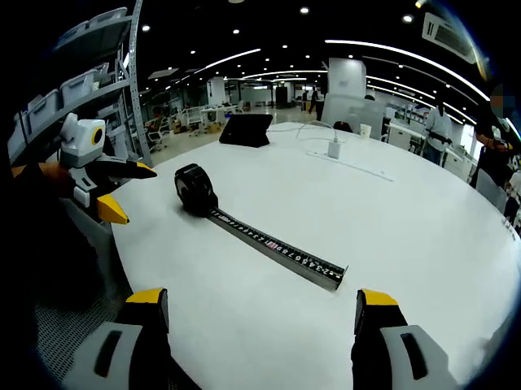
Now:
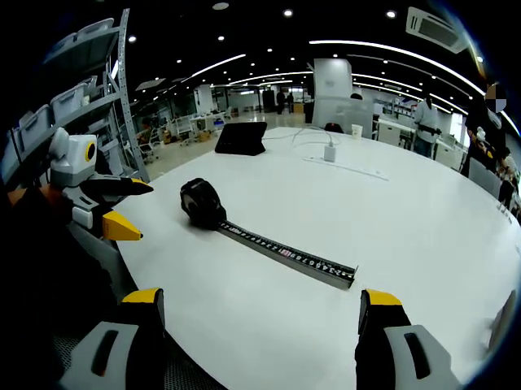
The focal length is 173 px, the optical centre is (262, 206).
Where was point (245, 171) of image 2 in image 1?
[245, 162]
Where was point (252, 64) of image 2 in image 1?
[267, 59]
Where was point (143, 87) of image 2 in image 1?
[156, 76]
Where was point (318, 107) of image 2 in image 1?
[329, 105]
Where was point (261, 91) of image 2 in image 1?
[275, 87]
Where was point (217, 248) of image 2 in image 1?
[206, 235]
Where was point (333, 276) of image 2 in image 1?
[320, 275]
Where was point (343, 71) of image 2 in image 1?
[358, 73]
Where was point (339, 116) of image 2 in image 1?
[350, 117]
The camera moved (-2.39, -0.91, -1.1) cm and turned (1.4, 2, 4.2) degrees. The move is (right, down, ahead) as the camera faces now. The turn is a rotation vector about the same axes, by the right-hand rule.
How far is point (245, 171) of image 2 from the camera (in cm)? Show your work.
Match in image 1: (245, 162)
Lens distortion: small
With the camera's turn undone = (245, 162) rotated by (-1.4, -2, -4.2) degrees = (236, 168)
Disparity in x = 236 - 245 = -9 px, too small to triangulate
Depth by eye ~ 50.8 cm
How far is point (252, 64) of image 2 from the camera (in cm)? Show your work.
Match in image 1: (267, 59)
Lens distortion: too large to triangulate
Depth by eye ~ 411.5 cm
